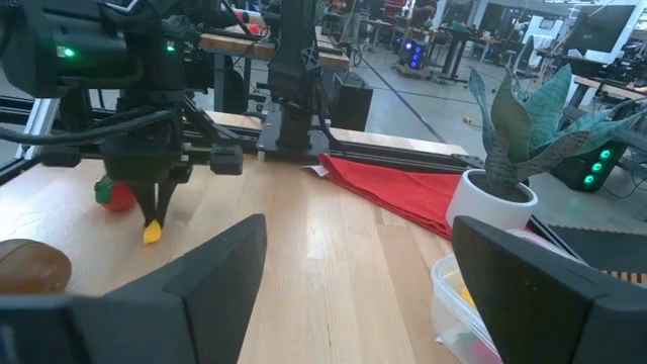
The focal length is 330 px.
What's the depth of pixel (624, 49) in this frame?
314.5 centimetres
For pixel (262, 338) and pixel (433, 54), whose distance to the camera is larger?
Pixel (433, 54)
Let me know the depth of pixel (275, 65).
50.8 centimetres
